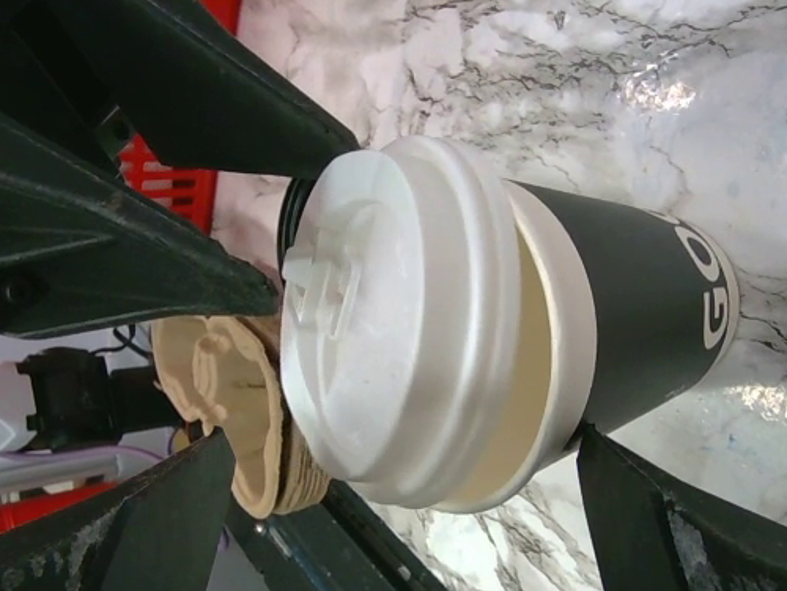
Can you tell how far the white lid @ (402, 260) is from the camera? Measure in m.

0.123 meters.

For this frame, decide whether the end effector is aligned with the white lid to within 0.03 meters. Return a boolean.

False

